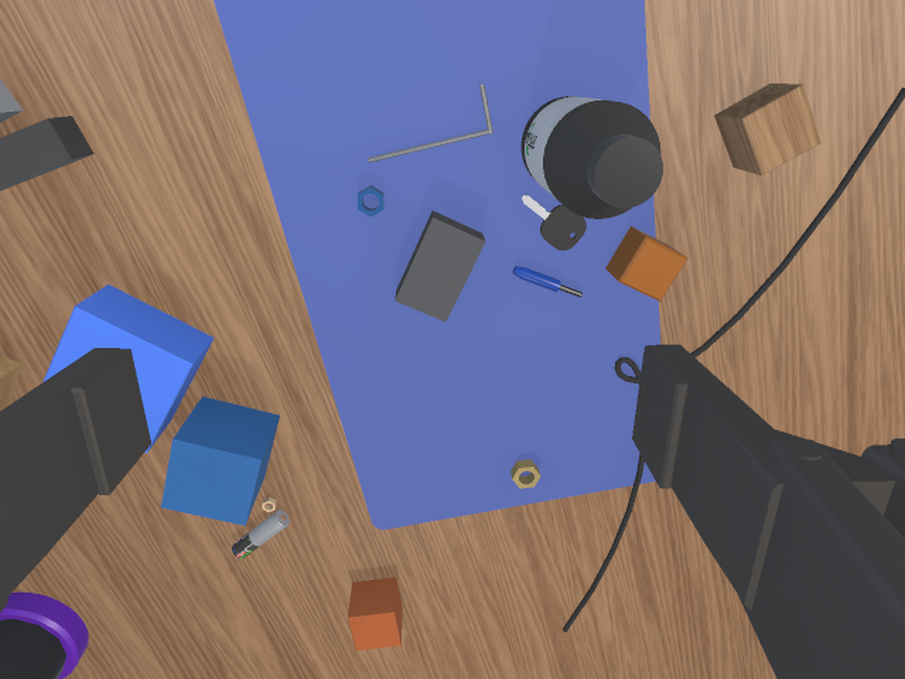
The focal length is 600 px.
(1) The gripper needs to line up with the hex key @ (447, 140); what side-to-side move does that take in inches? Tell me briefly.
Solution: It comes to 0.6 inches to the right.
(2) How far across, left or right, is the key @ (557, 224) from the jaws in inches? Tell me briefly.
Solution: For the key @ (557, 224): 3.5 inches to the right.
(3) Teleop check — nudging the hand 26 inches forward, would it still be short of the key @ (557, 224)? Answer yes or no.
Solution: No.
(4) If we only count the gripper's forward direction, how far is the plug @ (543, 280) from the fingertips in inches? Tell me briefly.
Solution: Something like 10.5 inches.
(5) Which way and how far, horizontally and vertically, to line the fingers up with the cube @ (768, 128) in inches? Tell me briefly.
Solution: Shift 7.8 inches to the right and 1.7 inches up.
